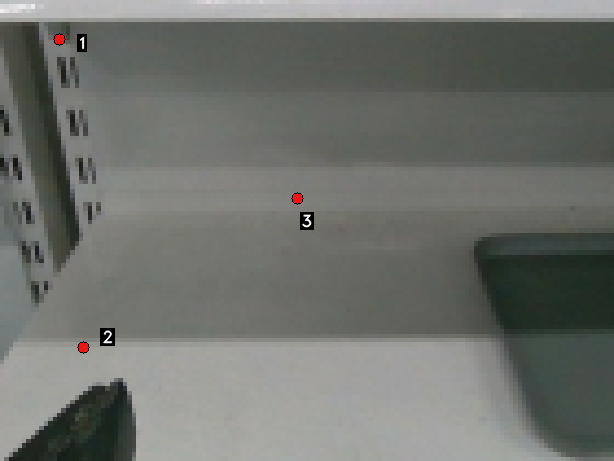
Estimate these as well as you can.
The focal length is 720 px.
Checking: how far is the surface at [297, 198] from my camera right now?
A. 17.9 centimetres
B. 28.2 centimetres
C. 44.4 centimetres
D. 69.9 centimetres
D. 69.9 centimetres
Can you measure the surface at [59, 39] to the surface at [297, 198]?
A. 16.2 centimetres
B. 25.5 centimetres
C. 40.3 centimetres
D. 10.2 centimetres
B. 25.5 centimetres
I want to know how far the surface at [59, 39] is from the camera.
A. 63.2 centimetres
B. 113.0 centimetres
A. 63.2 centimetres
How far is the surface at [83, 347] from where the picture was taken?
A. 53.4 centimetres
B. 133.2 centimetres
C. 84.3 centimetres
A. 53.4 centimetres
